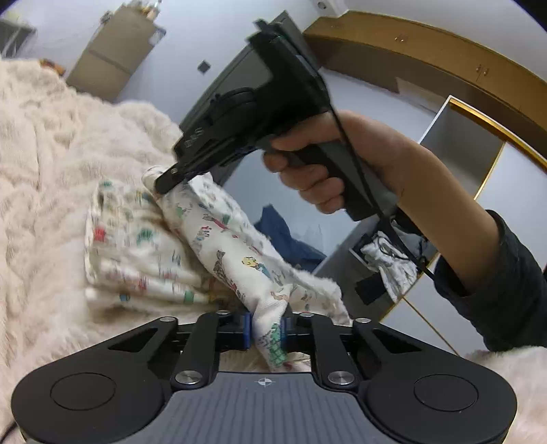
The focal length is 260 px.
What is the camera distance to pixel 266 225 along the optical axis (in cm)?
165.4

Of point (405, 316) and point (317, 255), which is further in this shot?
point (317, 255)

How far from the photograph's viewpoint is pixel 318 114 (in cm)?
16.5

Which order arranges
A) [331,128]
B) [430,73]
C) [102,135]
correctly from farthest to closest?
[430,73] → [102,135] → [331,128]

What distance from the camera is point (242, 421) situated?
46 mm

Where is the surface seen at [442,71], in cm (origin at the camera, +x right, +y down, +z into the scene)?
(124.4, -119.5, 115.0)

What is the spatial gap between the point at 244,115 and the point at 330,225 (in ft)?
6.290

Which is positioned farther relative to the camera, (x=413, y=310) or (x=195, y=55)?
(x=195, y=55)

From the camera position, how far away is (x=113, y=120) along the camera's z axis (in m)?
0.484

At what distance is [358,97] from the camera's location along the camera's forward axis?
2.031 meters

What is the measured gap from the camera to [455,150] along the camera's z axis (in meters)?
1.387

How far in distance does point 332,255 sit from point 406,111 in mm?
1535

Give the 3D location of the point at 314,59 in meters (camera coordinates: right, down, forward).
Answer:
(0.537, -1.968, 2.200)

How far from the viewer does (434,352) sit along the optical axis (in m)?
0.064

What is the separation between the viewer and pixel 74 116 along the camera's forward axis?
0.578m

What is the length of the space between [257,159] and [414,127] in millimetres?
1585

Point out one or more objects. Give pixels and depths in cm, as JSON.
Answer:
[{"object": "fluffy blanket", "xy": [51, 164], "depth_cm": 33.6}]

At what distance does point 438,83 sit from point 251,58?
162.1cm
